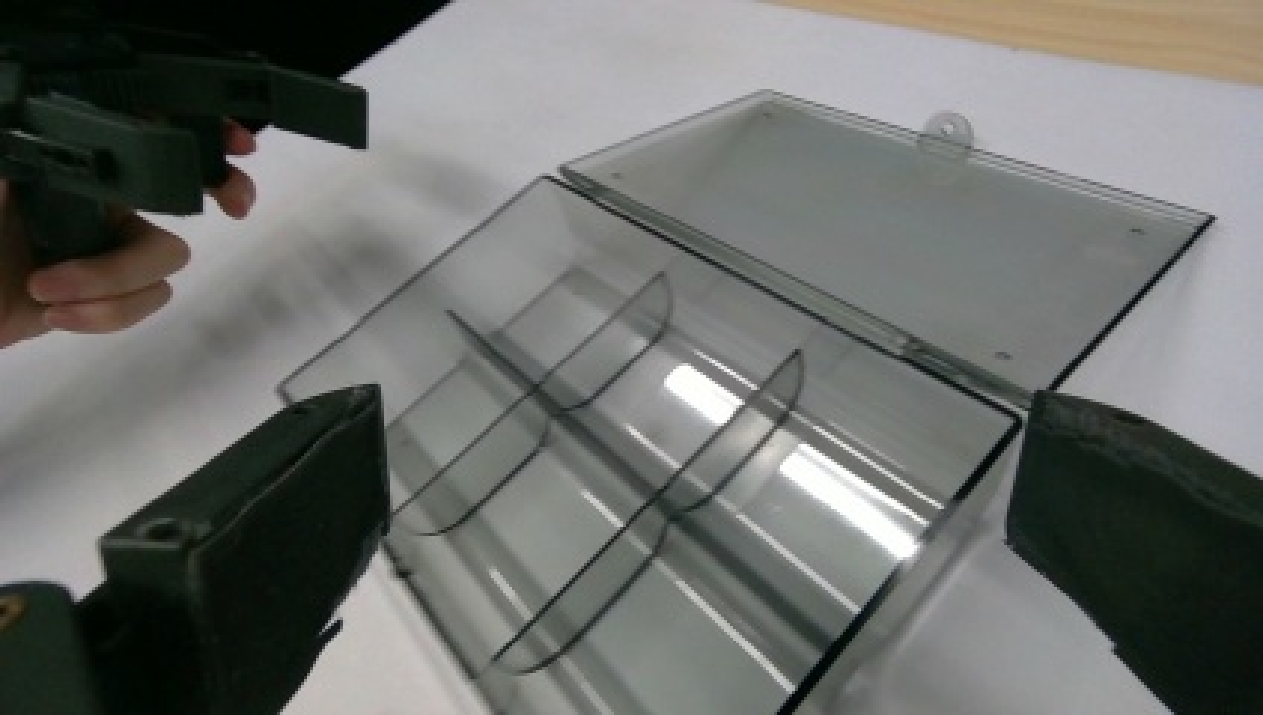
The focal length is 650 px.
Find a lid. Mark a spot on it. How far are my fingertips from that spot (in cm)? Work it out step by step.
Where the fingertips would meet: pixel (681, 395), depth ≈ 11.2 cm
Lid: pixel (972, 257), depth ≈ 22.2 cm
Forward = object depth - fingertip depth = 22.2 - 11.2 = 11.0 cm
Right of the fingertips ≈ 10.9 cm
Down from the fingertips ≈ -4.1 cm
Straight-line distance = sqrt(forward^2 + right^2 + down^2) = sqrt(11.0^2 + 10.9^2 + (-4.1)^2) = 16.0 cm
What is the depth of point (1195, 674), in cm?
6.3
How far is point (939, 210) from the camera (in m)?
0.24
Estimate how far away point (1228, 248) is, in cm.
19.7
